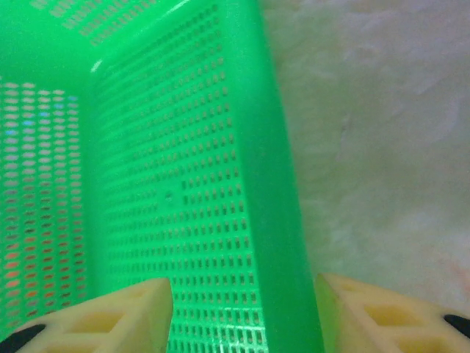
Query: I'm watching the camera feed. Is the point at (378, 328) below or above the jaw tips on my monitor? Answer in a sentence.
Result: In the image, the point at (378, 328) is below the jaw tips.
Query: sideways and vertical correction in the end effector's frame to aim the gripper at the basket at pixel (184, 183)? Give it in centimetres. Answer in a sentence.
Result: To line the gripper up with the basket at pixel (184, 183) in its own frame, it should move 4.4 cm left and 2.9 cm down.
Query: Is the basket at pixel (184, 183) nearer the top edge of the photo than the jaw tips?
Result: Yes.
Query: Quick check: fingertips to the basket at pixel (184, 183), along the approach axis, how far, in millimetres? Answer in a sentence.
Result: Along the gripper's pointing direction, the basket at pixel (184, 183) lies ahead of the fingertips by 139 mm.
